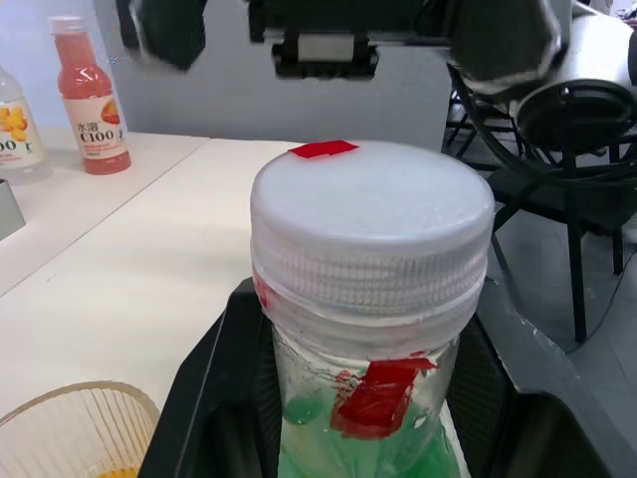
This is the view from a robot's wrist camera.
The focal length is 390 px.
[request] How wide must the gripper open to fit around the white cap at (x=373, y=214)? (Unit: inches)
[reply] 1.4
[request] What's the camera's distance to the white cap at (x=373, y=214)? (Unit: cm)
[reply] 5.5
